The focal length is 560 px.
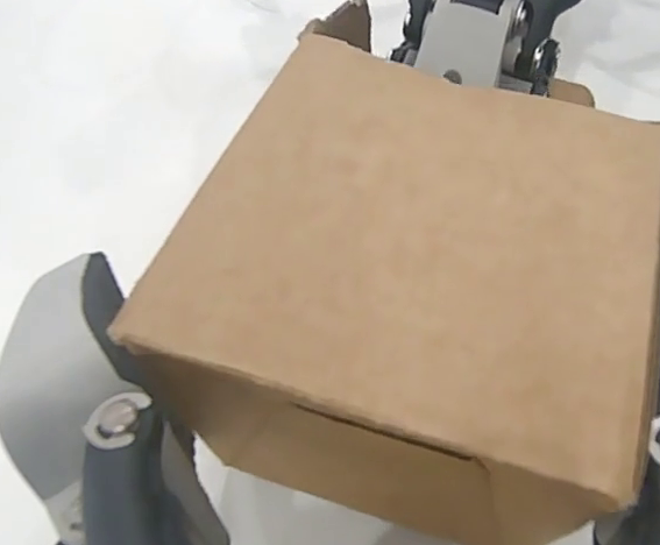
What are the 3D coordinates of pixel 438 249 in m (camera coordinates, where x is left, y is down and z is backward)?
(-0.018, -0.004, -0.091)

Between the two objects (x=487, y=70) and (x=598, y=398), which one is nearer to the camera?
(x=598, y=398)

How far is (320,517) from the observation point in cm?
14.7

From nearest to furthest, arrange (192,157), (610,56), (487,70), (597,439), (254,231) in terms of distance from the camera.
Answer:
1. (597,439)
2. (254,231)
3. (487,70)
4. (192,157)
5. (610,56)

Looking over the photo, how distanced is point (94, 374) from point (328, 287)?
0.131 feet

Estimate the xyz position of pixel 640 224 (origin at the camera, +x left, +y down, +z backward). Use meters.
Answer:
(-0.055, -0.009, -0.092)

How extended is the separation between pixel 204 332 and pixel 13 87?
0.216 m

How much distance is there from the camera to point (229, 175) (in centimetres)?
10.4

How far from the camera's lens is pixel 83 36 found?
26.5 cm

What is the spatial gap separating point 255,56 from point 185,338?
0.195m

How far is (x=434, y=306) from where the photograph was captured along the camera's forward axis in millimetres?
86

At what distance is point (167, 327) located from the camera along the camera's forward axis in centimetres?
8.8

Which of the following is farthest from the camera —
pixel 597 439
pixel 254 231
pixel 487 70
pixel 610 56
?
pixel 610 56

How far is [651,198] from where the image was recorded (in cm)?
9.5

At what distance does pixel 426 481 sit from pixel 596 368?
0.033 m

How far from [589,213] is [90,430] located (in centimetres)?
8.8

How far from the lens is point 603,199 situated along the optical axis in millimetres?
95

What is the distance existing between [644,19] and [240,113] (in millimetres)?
201

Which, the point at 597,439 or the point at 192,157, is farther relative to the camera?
the point at 192,157

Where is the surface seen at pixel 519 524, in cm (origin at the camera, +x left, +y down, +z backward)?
(-3.3, 4.4, -9.3)

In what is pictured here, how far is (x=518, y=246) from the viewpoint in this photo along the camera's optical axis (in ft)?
0.297

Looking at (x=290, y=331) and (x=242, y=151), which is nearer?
(x=290, y=331)

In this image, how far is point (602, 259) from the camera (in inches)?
3.48
